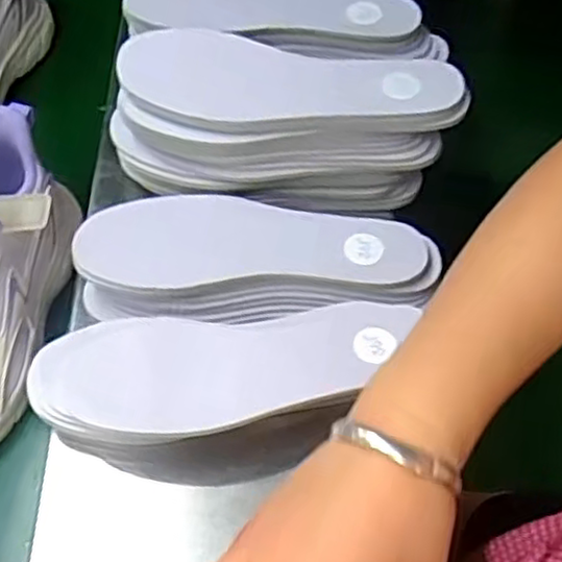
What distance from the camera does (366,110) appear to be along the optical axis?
0.497 meters

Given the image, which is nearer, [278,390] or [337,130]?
[278,390]

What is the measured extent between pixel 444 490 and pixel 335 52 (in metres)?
0.364

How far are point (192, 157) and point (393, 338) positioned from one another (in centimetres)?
19.2

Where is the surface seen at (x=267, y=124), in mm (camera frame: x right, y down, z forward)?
(-10, -104, 494)

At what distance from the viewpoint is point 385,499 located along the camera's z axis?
0.830ft

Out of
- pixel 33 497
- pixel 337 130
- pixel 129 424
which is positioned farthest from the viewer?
pixel 337 130

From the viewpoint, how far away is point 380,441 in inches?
10.57

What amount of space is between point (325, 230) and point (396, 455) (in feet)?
0.828

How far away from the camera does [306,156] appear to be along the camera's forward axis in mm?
515

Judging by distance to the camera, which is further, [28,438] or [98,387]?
[28,438]

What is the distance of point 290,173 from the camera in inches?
20.62

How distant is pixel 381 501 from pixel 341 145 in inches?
12.24

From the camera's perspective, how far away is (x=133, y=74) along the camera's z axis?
0.498 meters

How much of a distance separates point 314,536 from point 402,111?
1.062 ft

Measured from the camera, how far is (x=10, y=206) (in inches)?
18.06

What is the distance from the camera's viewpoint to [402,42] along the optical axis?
0.541 m

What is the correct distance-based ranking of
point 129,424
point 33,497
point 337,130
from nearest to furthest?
1. point 129,424
2. point 33,497
3. point 337,130

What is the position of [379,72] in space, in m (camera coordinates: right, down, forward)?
(0.067, -0.143, 0.523)

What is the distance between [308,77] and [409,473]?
330mm

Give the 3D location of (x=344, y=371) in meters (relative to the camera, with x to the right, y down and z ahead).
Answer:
(0.038, 0.057, 0.437)

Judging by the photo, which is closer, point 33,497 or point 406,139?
point 33,497

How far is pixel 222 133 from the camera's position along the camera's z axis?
1.635 feet
